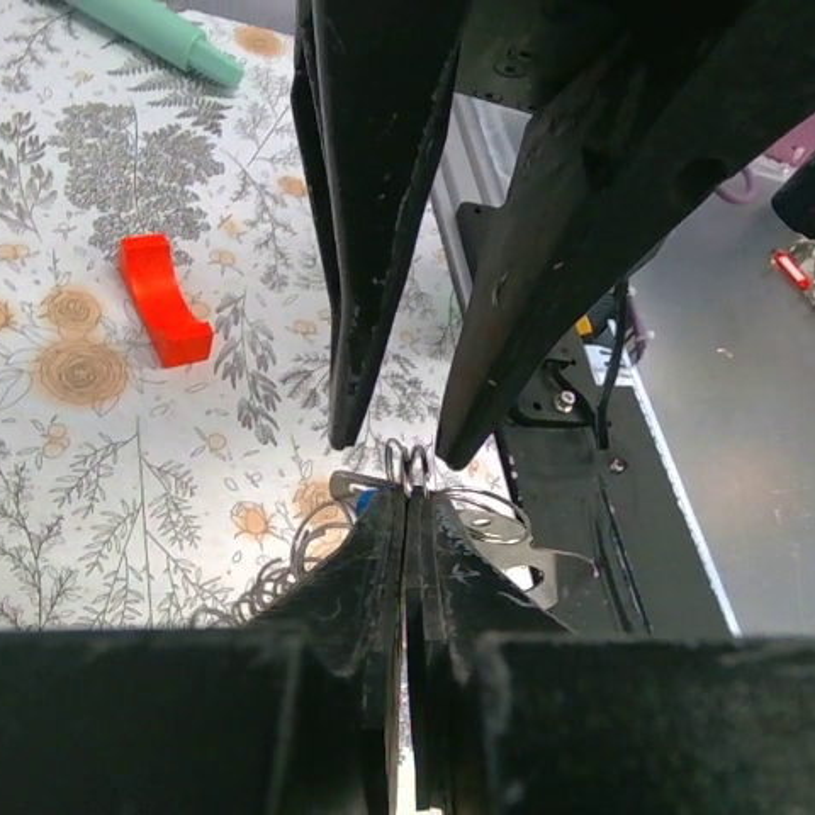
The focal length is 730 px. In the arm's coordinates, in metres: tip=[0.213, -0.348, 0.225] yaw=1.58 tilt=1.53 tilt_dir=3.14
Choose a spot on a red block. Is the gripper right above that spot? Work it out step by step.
Red block: pixel (180, 335)
Going straight down, the gripper lands at: (251, 747)
Offset right in the image ≈ -0.069 m
Offset up in the image ≈ 0.195 m
Image right, in the arm's axes = (cos(yaw), sin(yaw)) = (cos(1.58), sin(1.58)) = (-0.009, 1.000)
Image up, in the arm's axes = (-sin(yaw), cos(yaw)) = (-1.000, -0.009)
Move = offset right * image right + offset up * image up = -0.069 * (-0.009, 1.000) + 0.195 * (-1.000, -0.009) = (-0.194, -0.071) m
Target = tip + move = (0.213, -0.348) + (-0.194, -0.071) = (0.019, -0.419) m
Length of the move = sqrt((-0.194)^2 + (-0.071)^2) = 0.207 m
Lined up (within 0.02 m)? 0.207 >= 0.02, so no
